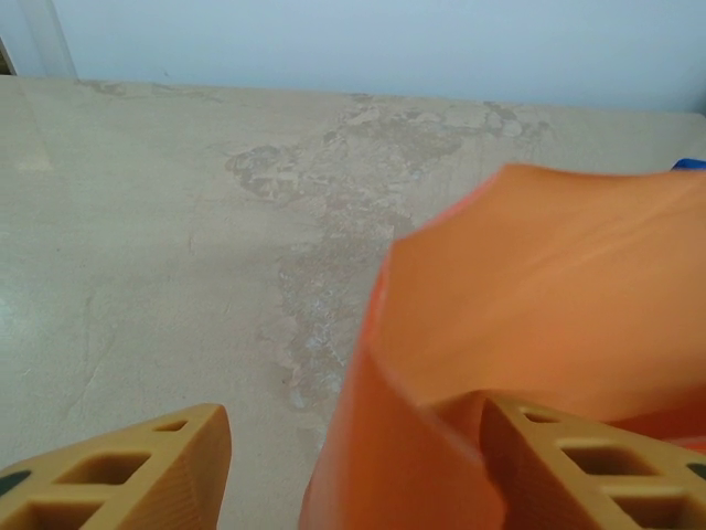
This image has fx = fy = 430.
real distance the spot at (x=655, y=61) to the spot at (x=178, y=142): 65.8 centimeters
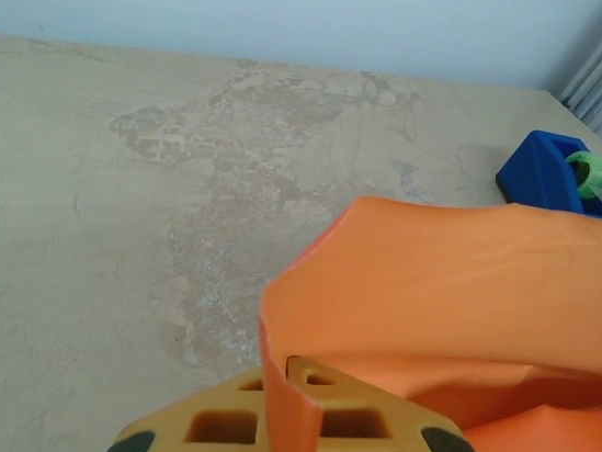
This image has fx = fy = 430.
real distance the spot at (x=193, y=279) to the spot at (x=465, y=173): 32.4 centimeters
